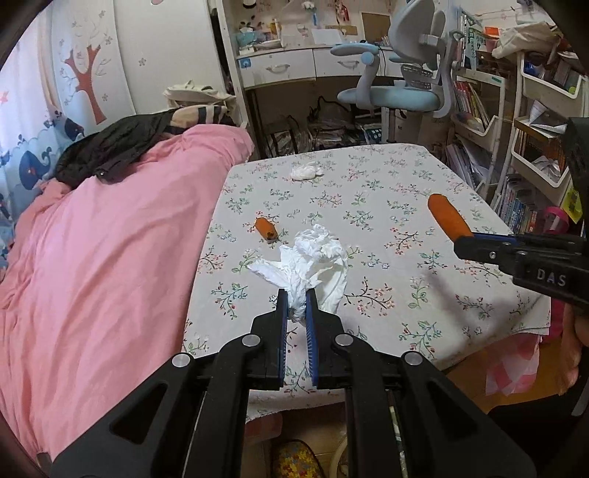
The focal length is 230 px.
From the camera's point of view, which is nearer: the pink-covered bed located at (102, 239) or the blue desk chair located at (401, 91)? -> pink-covered bed
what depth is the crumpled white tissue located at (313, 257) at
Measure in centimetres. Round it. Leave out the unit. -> 13
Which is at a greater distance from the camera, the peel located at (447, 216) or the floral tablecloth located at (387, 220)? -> floral tablecloth
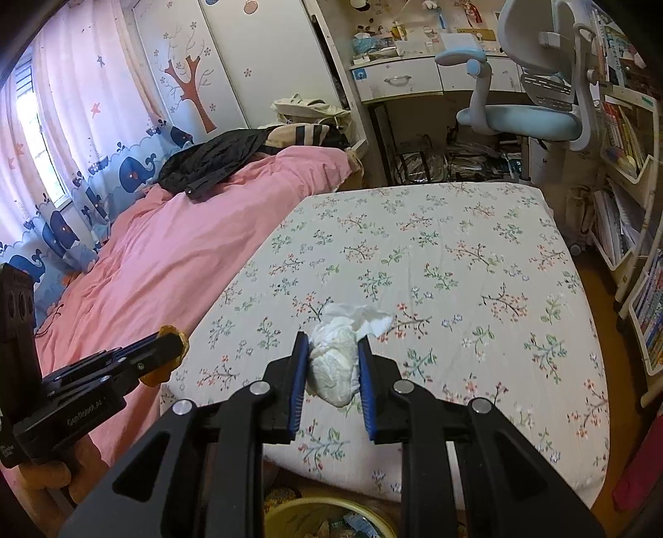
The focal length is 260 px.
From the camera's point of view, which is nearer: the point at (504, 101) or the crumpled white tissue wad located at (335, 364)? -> crumpled white tissue wad located at (335, 364)
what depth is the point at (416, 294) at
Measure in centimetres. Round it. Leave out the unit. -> 27
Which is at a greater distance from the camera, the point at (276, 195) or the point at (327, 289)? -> point at (276, 195)
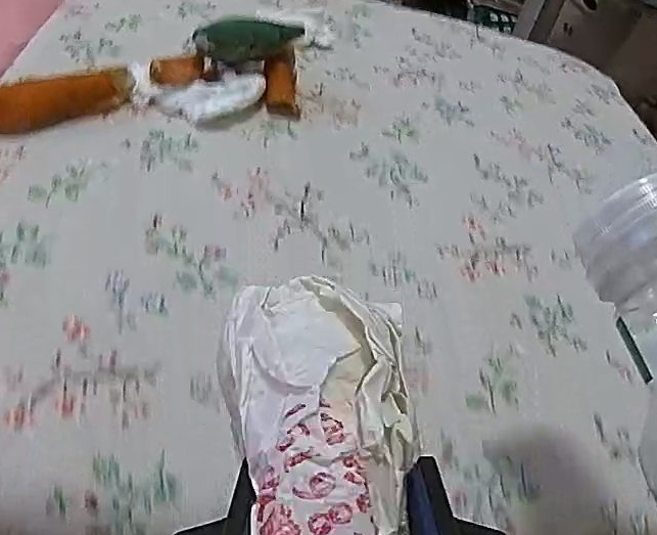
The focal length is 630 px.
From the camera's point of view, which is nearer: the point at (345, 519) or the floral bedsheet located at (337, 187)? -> point at (345, 519)
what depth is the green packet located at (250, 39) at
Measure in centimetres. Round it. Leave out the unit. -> 36
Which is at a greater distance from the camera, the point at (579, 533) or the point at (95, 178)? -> point at (95, 178)
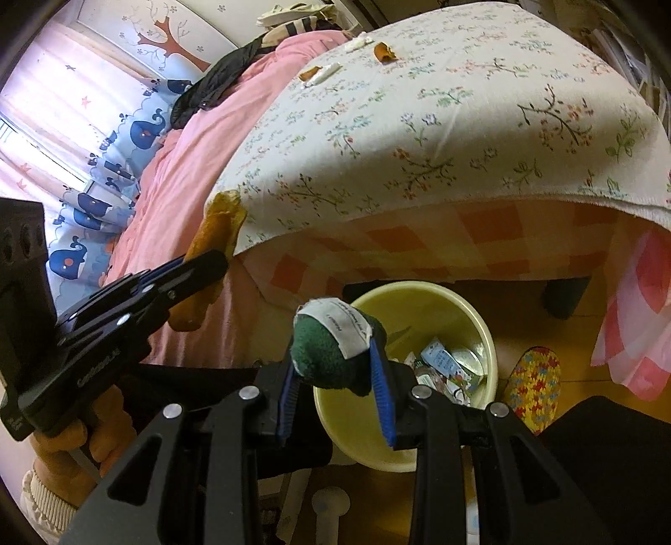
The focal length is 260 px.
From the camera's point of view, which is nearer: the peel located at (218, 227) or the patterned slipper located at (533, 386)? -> peel
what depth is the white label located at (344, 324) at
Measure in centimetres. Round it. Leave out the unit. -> 12
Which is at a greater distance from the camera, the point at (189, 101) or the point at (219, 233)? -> point at (189, 101)
